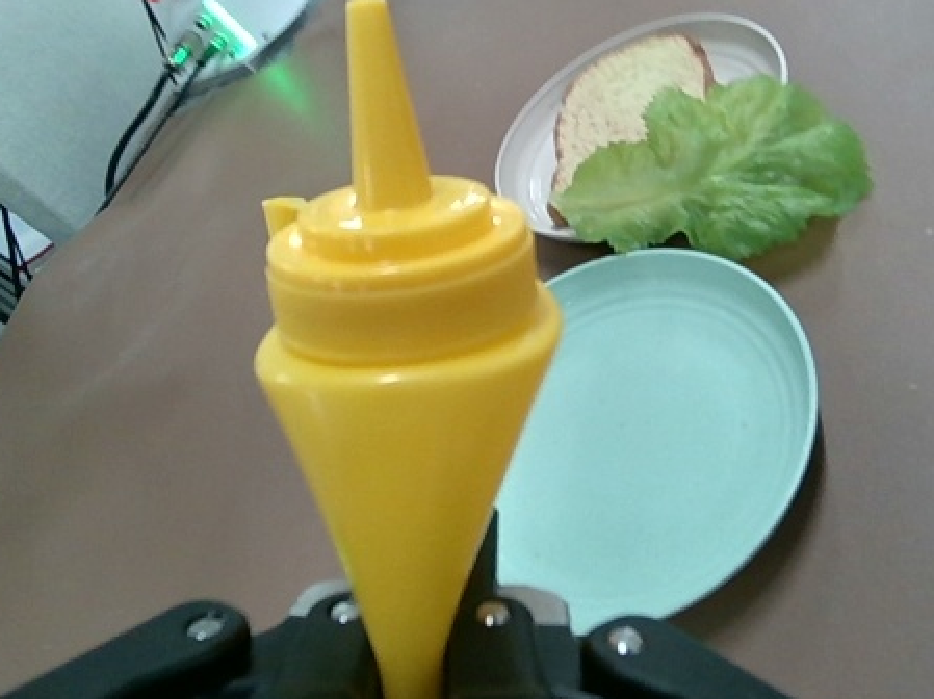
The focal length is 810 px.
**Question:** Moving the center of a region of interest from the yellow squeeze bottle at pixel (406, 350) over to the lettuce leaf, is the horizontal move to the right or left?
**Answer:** Right

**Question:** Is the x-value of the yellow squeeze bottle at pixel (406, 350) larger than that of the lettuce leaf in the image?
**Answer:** No

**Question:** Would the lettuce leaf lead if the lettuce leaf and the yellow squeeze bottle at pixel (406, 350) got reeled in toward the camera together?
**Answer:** No

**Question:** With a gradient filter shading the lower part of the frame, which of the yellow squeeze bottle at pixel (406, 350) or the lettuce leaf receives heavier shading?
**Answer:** The yellow squeeze bottle

